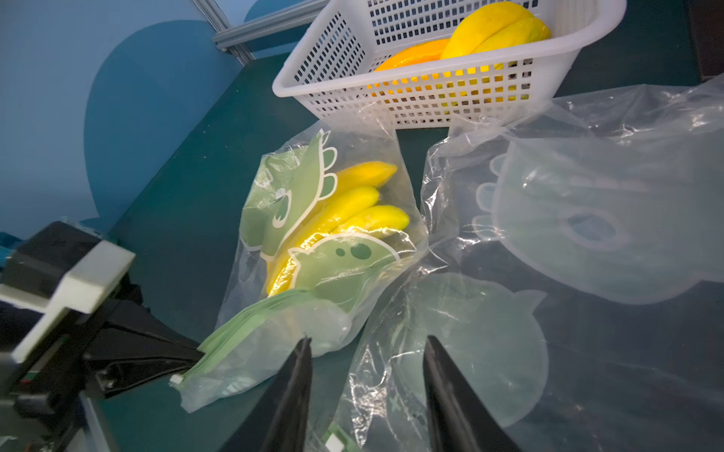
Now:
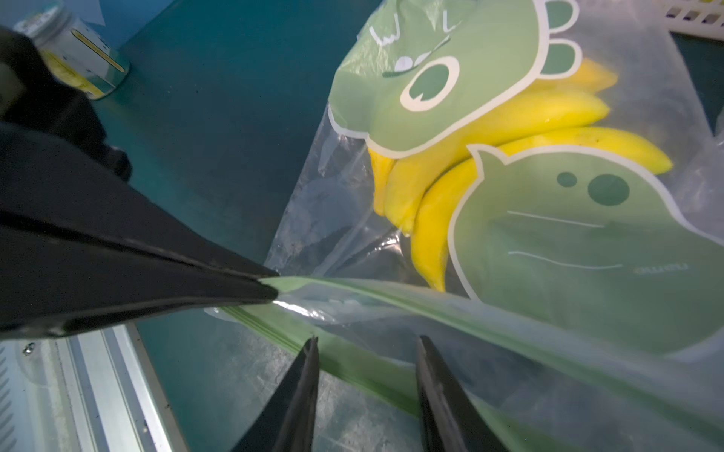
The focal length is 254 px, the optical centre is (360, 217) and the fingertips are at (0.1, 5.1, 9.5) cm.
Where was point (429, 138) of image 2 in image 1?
[277, 246]
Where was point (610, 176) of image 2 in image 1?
[358, 244]
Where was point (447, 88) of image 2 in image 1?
[288, 211]
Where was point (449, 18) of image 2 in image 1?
[298, 160]
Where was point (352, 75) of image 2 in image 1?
[252, 209]
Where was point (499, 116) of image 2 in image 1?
[307, 225]
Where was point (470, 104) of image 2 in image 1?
[293, 220]
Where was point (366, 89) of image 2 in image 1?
[262, 215]
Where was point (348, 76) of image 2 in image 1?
[249, 211]
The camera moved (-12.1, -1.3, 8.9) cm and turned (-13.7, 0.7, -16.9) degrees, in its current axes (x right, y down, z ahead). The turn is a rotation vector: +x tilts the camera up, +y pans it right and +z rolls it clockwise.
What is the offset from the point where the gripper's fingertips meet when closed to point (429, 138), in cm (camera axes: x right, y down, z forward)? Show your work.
Match in image 1: (277, 246)
Lens distortion: small
Without the rotation = (277, 246) rotated by (13.7, -0.7, 16.9) degrees = (277, 159)
Parallax in x = 277 - 429 = -152 px
Pixels from centre = 277 - 360 = -83 px
Depth = (focal length * move right - pixels from centre * move ahead) / parallax = (254 * (-12.1) - (-83) * 8.9) / (-152) = (-3073.4 - (-738.7)) / (-152) = -2334.7 / (-152) = 15.4 cm
Right of the camera: about 4.2 cm
Down from the camera: about -4.4 cm
Offset = (right, down, depth) - fingertips = (4.2, -4.4, 15.4) - (0.1, 5.1, 9.5) = (4.1, -9.5, 5.9) cm
Would closing now pinch that exact spot? no
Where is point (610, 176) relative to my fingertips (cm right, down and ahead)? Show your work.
Match in image 1: (358, 244)
Lens distortion: small
Without the rotation = (358, 244) rotated by (13.7, -0.7, 16.9) degrees = (356, 182)
Parallax in x = 356 - 610 = -254 px
Pixels from centre = 356 - 360 = -4 px
Depth = (focal length * move right - pixels from centre * move ahead) / parallax = (254 * (-12.1) - (-4) * 8.9) / (-254) = (-3073.4 - (-35.6)) / (-254) = -3037.8 / (-254) = 12.0 cm
Right of the camera: about 11.9 cm
Down from the camera: about -1.8 cm
Offset = (right, down, depth) - fingertips = (11.9, -1.8, 12.0) - (0.1, 5.1, 9.5) = (11.8, -6.9, 2.5) cm
Would closing now pinch that exact spot? no
